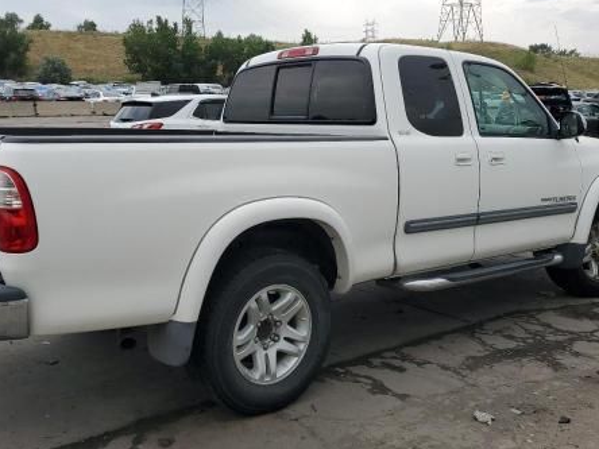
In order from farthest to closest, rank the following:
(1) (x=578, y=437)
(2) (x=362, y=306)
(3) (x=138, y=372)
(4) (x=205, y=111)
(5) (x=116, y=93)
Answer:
(5) (x=116, y=93), (4) (x=205, y=111), (2) (x=362, y=306), (3) (x=138, y=372), (1) (x=578, y=437)

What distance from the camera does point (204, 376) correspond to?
3637mm

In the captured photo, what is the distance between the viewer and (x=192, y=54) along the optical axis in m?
72.9

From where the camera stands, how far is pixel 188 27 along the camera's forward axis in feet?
253

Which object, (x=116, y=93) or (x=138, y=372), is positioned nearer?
(x=138, y=372)

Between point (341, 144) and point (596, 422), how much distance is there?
77.3 inches

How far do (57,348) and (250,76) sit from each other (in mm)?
2370

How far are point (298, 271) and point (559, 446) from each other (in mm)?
1525

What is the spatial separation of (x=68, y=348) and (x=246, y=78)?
2.32 meters

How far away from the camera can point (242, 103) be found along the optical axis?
542cm

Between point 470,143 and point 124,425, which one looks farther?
point 470,143

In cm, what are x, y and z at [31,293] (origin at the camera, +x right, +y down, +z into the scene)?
(-112, 29, 303)

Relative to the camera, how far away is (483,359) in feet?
15.6

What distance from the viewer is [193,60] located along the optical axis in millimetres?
73065

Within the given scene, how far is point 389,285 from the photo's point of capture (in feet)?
14.8

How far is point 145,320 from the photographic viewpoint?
3330 mm

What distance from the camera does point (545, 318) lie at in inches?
221

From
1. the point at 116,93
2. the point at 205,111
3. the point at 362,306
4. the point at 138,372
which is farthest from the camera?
the point at 116,93

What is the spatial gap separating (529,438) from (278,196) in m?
1.72

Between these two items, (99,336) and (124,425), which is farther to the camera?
(99,336)

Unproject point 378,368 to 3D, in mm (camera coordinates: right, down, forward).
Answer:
(490, 898, 4572)

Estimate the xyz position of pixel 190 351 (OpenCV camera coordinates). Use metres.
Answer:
(-0.53, 0.61, 3.52)

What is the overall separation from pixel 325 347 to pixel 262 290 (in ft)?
1.99
